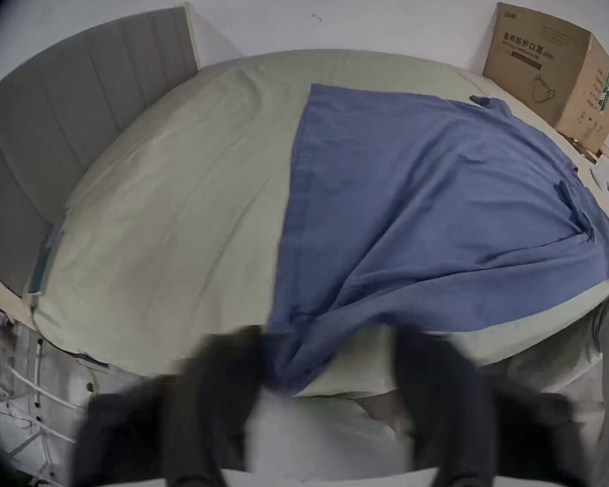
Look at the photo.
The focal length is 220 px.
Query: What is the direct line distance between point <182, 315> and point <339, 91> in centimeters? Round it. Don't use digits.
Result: Forty-five centimetres
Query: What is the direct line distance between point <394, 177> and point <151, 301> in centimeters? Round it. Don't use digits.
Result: Twenty-eight centimetres
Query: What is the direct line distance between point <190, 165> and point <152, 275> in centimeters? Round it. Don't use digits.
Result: Seventeen centimetres
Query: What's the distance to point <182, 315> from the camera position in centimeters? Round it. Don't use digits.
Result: Sixteen centimetres
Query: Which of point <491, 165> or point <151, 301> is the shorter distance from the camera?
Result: Point <151, 301>
